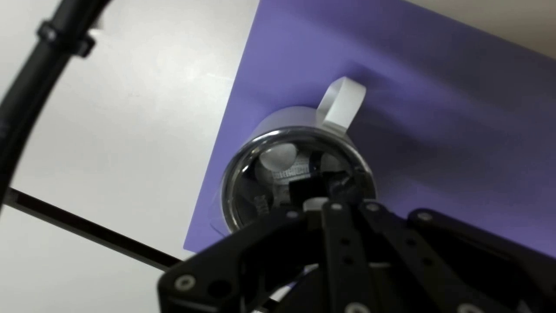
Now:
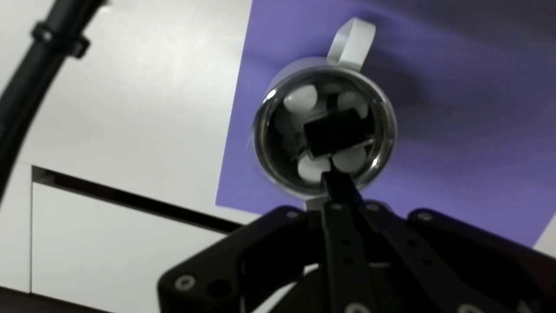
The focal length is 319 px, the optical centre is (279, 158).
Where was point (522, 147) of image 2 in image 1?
[514, 223]
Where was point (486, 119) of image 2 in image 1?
[478, 190]
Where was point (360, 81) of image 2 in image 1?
[344, 147]
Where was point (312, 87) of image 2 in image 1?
[292, 146]
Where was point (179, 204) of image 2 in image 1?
[147, 240]
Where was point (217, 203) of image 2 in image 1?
[184, 247]
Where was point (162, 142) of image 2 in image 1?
[137, 173]
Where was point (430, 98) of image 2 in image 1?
[421, 161]
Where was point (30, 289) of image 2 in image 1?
out of view
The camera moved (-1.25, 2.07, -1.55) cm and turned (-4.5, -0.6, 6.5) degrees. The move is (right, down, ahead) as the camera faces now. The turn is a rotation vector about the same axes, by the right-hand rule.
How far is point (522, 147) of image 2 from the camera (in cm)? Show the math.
Match in image 1: (514, 223)
Lens distortion: small
Corrected for the turn = (514, 223) rotated by (4.5, 0.6, -6.5) degrees = (521, 171)
Parallax in y = 171 - 147 = 24 px
Pixels from centre = 171 - 158 = 13 px
Depth = (focal length * move down - pixels from centre * move ahead) / parallax = (319 * 2.07 - 13 * (-1.55)) / 24 = (660.33 - (-20.15)) / 24 = 680.48 / 24 = 28.4 cm
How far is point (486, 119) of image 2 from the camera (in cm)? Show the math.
Match in image 1: (478, 190)
Lens distortion: small
Corrected for the turn = (478, 190) rotated by (4.5, 0.6, -6.5) degrees = (483, 142)
Parallax in y = 142 - 119 = 23 px
Pixels from centre = 142 - 158 = -16 px
Depth = (focal length * move down - pixels from centre * move ahead) / parallax = (319 * 2.07 - (-16) * (-1.55)) / 23 = (660.33 - 24.8) / 23 = 635.53 / 23 = 27.6 cm
